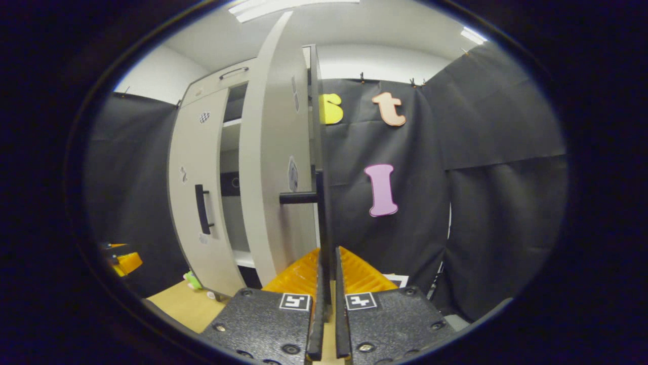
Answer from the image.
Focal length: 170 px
- point column 212, row 196 range from camera (inches): 7
- range point column 406, row 156 to point column 451, row 238 (inches): 15
- camera-to-point column 370, row 101 distance (inches): 18
- measured depth of point column 415, row 140 (inches): 18
- est. distance point column 415, row 140 to point column 419, row 125 (inches): 3
- camera range to point column 451, row 238 (inches): 17
